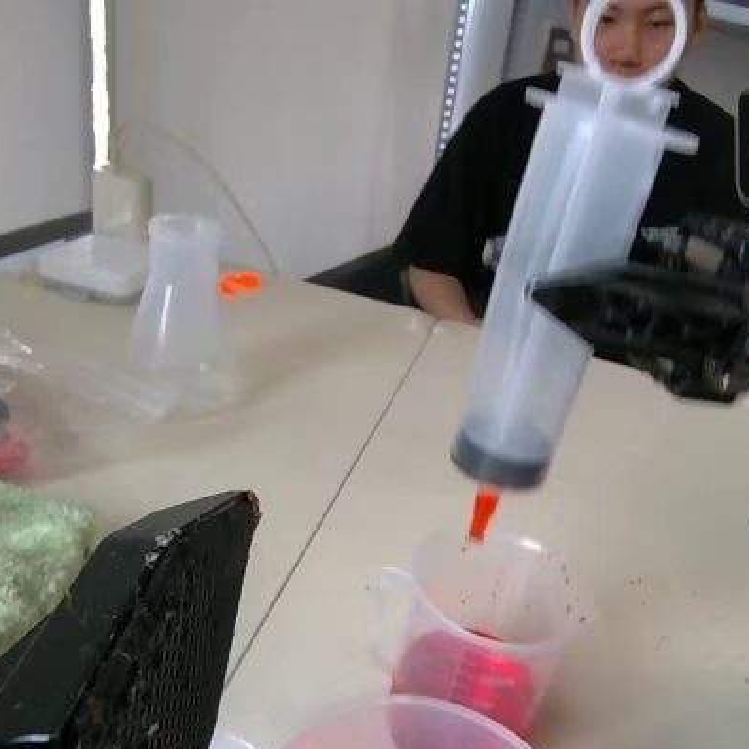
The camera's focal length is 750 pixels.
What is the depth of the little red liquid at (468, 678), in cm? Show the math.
True span ≈ 5.8 cm
Edges: (401, 656), (534, 700)
Span in pixels = √((534 − 401)² + (700 − 656)²) = 140 px
Depth = focal length × true span / span in pixels = 750 × 5.8 / 140 = 31.1 cm
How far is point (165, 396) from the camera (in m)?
0.467
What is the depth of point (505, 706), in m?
0.309
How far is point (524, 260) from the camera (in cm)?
23.9
